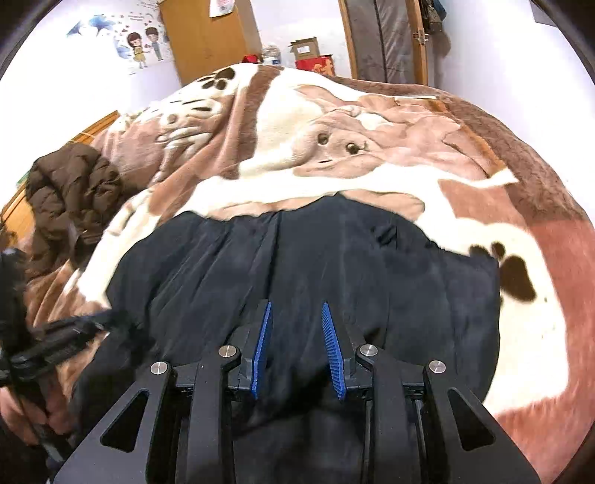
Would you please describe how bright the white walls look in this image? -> Very bright, nearly overexposed
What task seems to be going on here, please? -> Handling or folding a dark garment
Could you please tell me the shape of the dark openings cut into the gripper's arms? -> Elongated slots
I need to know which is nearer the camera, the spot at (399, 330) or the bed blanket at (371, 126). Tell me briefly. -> The spot at (399, 330) sits closer.
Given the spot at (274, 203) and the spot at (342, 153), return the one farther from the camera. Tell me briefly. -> The spot at (342, 153) lies farther out.
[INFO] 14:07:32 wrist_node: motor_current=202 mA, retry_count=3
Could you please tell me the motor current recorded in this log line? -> The motor current recorded is 202 mA.
